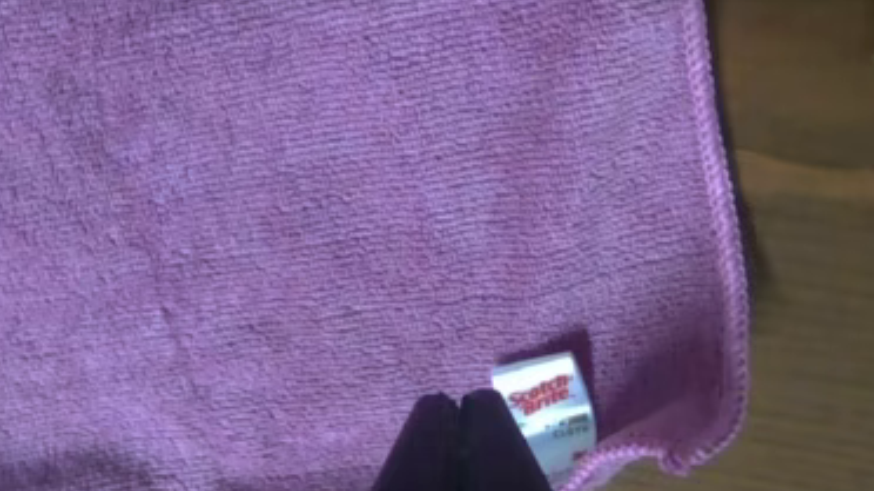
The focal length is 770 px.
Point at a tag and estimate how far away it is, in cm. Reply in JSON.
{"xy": [541, 386], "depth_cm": 18.7}
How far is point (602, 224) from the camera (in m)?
0.179
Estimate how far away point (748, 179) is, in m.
0.173
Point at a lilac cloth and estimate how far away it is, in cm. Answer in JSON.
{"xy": [212, 142], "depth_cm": 18.6}
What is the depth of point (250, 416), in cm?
20.4
